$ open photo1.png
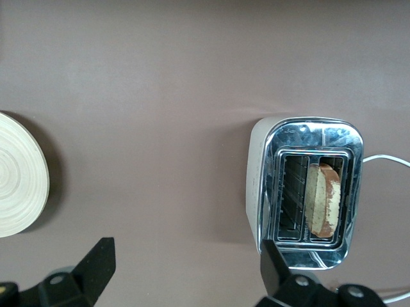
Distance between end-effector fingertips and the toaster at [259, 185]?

9.6 inches.

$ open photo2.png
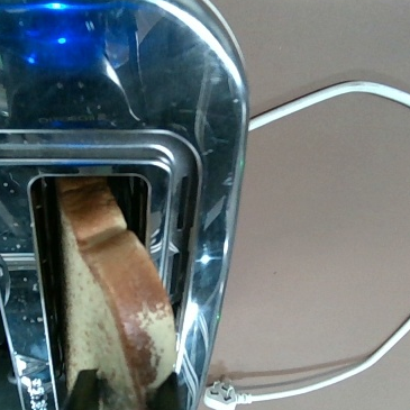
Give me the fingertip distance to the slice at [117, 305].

2.1 inches.

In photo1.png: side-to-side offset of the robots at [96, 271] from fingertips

1.8 inches left.

